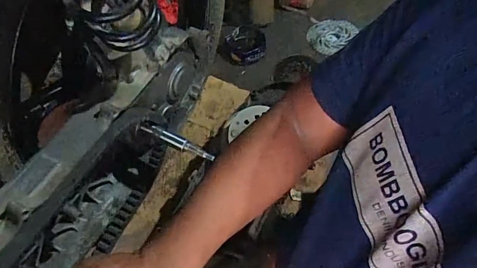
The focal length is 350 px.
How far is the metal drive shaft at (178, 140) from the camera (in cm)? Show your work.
Endpoints: (143, 123), (214, 160)
Physical span ≈ 9.3 cm
Span in pixels = √((214 - 143)² + (160 - 123)²) = 80 px
Distance from the camera = focal length · physical span / span in pixels = 350 · 9.3 / 80 = 40.7 cm
